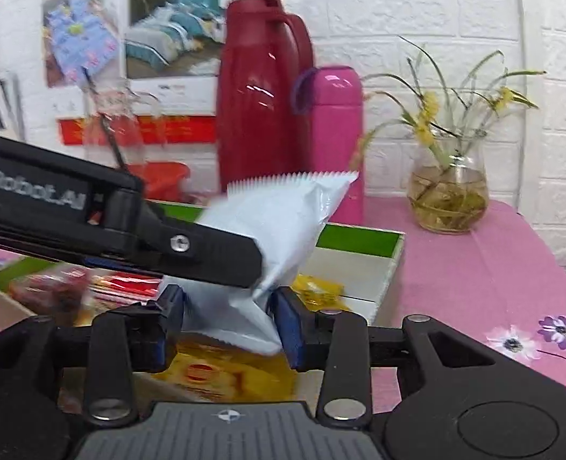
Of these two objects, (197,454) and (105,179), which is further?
(105,179)

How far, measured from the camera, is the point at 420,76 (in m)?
0.52

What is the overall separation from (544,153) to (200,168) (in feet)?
1.83

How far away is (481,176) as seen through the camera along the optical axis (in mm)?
445

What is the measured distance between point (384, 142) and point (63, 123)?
59.9cm

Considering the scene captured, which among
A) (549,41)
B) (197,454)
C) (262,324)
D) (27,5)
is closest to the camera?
(197,454)

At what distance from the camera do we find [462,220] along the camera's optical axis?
1.483ft

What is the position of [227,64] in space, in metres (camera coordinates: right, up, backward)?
(-0.069, 0.214, -0.488)

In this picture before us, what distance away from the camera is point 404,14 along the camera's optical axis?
49.2 centimetres

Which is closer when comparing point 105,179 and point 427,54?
point 105,179

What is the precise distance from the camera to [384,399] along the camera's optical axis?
0.769 feet

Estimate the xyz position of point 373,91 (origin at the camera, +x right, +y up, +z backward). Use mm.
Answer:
(133, 195, -544)

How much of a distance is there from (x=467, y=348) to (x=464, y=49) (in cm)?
54.3

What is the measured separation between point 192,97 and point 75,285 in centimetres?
39.4

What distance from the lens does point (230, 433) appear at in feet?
0.18

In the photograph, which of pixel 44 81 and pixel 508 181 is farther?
pixel 44 81

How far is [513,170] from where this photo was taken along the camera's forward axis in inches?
21.14

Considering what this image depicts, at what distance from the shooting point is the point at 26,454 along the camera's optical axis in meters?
0.04

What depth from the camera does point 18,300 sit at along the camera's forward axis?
0.842ft

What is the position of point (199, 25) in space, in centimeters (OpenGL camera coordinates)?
(-12.0, 30.9, -54.1)

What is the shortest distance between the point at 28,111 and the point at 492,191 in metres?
0.89

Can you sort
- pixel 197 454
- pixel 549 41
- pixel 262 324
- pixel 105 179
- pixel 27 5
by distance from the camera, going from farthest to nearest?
pixel 27 5, pixel 549 41, pixel 262 324, pixel 105 179, pixel 197 454

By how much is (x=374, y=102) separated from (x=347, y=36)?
10.3 centimetres
